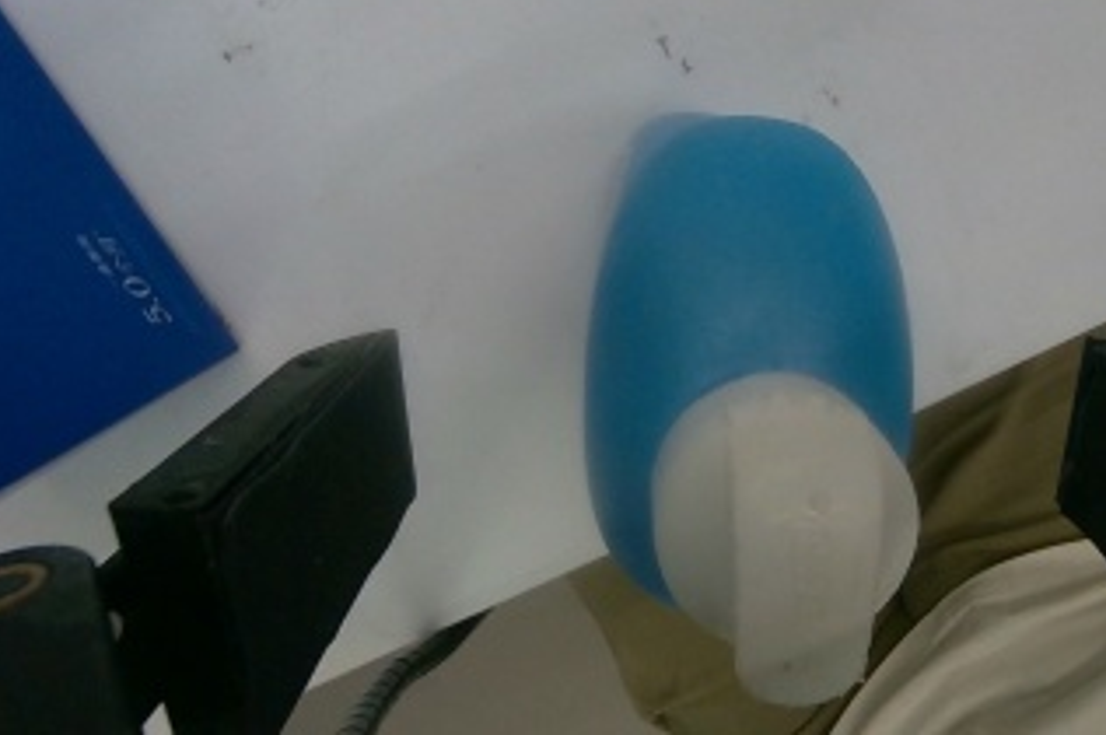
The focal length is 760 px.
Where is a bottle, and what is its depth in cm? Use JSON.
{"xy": [750, 351], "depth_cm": 10.3}
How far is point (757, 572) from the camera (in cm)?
8.5
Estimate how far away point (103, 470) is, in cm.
28.1
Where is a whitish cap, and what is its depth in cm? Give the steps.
Pixel: (785, 526)
Edges: (690, 411), (869, 626)
Size in pixels = sqrt((869 - 690)^2 + (626 - 411)^2) = 280 px
Real size ≈ 3.3 cm
Distance = focal length * real size / size in pixels = 760 * 3.3 / 280 = 9.0 cm
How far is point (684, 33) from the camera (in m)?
0.26
